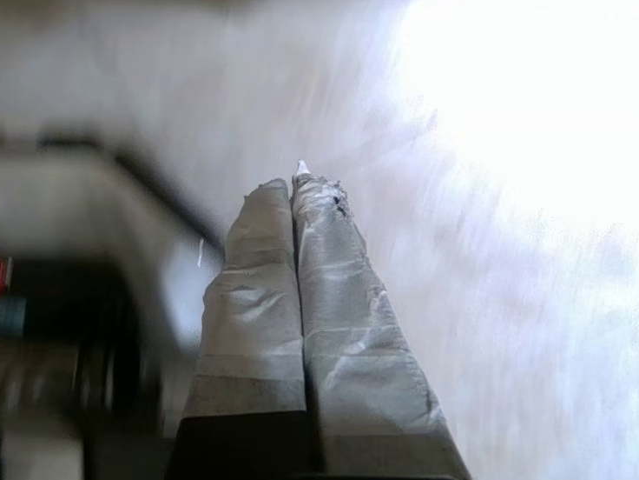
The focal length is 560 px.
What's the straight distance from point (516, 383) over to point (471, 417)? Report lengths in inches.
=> 3.1 inches
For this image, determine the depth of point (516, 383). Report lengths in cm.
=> 81.0 centimeters
